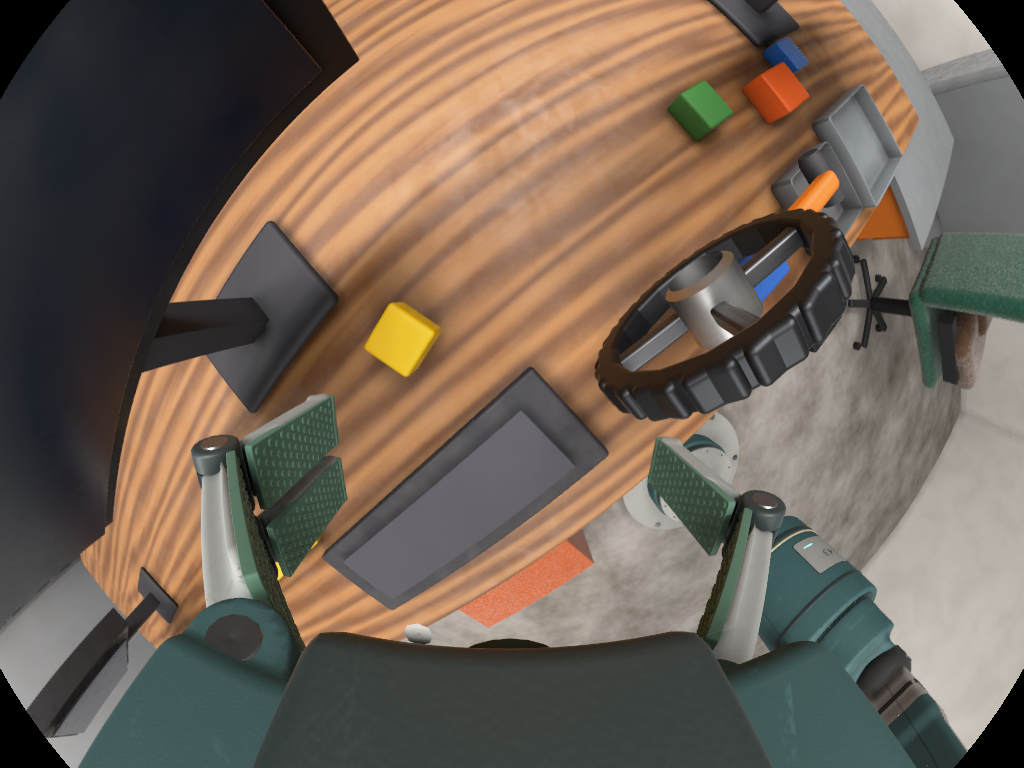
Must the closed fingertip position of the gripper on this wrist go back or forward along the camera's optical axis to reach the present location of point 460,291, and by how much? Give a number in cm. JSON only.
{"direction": "forward", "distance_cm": 22.0}

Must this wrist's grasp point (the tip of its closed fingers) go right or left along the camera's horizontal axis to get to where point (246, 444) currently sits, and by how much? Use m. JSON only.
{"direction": "left", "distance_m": 0.084}

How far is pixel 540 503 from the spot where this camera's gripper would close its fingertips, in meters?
0.290

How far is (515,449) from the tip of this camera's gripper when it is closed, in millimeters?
235

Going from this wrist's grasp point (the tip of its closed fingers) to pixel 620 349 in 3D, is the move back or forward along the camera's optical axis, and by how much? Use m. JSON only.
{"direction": "forward", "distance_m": 0.144}

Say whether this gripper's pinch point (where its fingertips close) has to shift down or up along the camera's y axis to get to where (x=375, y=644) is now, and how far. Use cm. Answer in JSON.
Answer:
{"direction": "up", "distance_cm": 1.9}

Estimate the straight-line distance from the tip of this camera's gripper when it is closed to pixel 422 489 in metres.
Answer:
0.290

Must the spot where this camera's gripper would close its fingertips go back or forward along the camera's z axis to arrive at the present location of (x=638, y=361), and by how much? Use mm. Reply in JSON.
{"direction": "forward", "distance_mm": 115}

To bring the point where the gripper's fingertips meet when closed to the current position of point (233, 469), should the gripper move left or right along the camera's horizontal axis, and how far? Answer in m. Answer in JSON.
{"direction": "left", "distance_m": 0.074}

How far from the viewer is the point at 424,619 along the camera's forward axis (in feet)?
1.681

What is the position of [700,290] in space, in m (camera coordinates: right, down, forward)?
(0.137, -0.068, 0.225)

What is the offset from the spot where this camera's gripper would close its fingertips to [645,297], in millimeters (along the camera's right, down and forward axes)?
(150, -130, 180)

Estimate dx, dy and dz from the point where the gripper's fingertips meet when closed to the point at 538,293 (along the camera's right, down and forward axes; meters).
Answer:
(0.038, -0.141, 0.224)

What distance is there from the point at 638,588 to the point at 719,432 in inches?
34.89

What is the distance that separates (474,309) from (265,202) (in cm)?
33.3

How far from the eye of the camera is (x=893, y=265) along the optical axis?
44.56 inches

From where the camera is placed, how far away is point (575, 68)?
0.325 metres

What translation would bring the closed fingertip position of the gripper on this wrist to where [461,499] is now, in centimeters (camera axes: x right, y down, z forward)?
(-5.5, 10.5, 24.5)

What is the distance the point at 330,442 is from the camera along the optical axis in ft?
0.510

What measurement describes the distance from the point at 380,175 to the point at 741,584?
471mm
